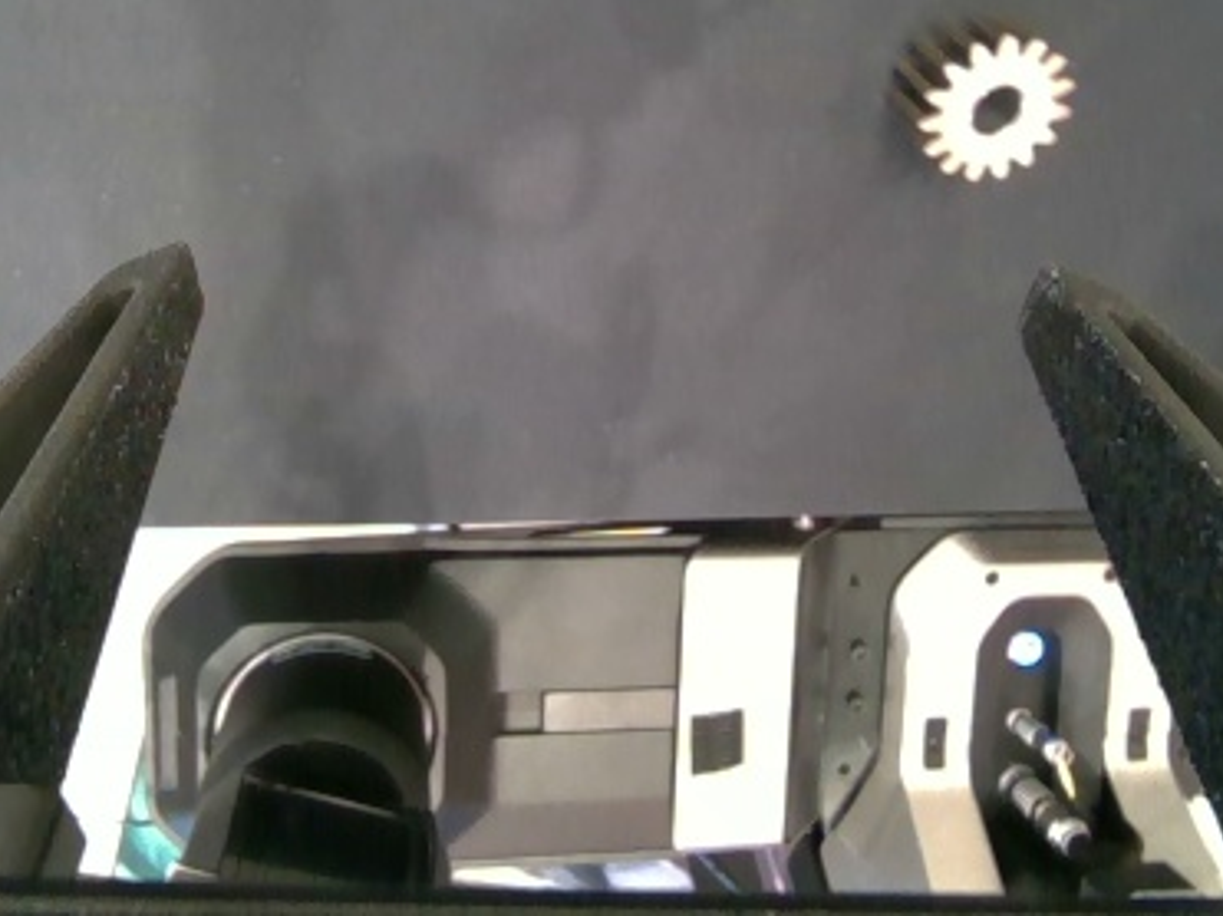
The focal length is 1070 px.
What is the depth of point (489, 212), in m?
0.324
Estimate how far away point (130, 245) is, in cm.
31.8
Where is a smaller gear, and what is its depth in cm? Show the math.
Location: (980, 80)
Opposite edges: (921, 132), (1060, 57)
Size in pixels = √((1060 - 921)² + (132 - 57)²) = 158 px
Physical size ≈ 4.1 cm
Distance from the camera = focal length × physical size / size in pixels = 1070 × 4.1 / 158 = 27.8 cm
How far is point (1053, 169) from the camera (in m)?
0.332
